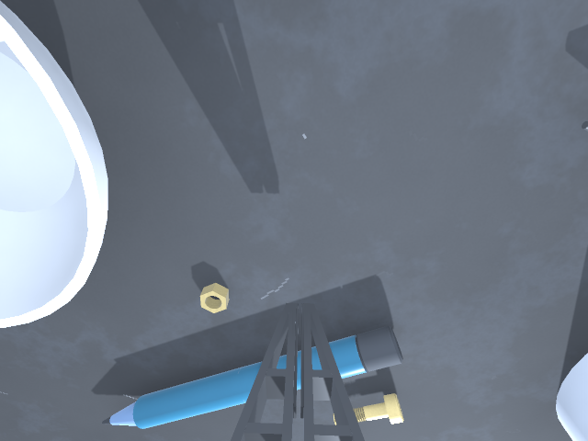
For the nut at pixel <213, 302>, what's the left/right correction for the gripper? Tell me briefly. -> Roughly 34 mm to the left.
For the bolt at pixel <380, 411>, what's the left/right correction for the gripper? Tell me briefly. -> Roughly 37 mm to the right.
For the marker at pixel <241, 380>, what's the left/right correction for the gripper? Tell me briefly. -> Roughly 24 mm to the left.
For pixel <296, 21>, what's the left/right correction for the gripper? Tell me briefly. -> Roughly 2 mm to the left.
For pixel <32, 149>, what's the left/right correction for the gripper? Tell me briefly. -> Roughly 81 mm to the left.
